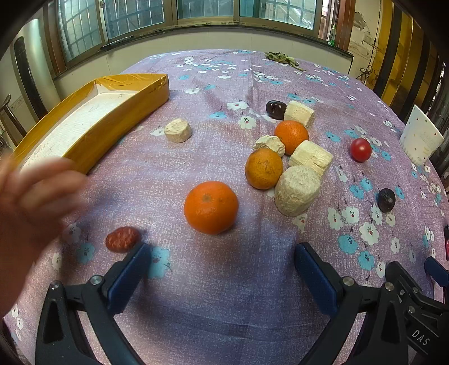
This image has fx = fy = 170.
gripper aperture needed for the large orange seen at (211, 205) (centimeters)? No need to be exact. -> 3 cm
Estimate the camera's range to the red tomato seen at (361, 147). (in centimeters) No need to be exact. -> 15 cm
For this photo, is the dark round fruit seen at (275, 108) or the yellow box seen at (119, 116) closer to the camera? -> The yellow box
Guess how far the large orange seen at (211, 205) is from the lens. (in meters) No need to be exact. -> 0.10 m
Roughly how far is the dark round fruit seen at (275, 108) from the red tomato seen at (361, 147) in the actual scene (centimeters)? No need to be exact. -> 11 cm
